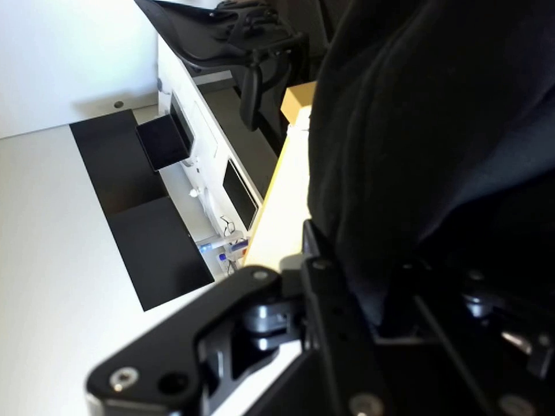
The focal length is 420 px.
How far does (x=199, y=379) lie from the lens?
87 millimetres

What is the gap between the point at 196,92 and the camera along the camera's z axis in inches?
76.01

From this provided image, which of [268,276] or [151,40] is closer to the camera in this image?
[268,276]

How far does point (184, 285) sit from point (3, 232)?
0.832 meters

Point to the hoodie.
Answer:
(448, 116)

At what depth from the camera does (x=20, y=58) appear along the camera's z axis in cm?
180.5

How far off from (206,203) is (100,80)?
2.686 ft

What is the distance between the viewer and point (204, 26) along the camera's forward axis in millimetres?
1577

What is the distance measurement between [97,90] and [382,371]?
2.378m

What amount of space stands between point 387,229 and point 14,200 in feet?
7.175

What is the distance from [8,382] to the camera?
1537mm

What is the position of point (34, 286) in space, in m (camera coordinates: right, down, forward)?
(-1.013, 0.330, 1.741)

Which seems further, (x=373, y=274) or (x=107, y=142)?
(x=107, y=142)

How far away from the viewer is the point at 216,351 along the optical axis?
0.327 ft

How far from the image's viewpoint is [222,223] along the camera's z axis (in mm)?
2106

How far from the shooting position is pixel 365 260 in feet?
0.445

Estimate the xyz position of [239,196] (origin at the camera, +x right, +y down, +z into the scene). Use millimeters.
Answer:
(-175, -51, 1914)

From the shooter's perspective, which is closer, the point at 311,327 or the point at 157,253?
the point at 311,327
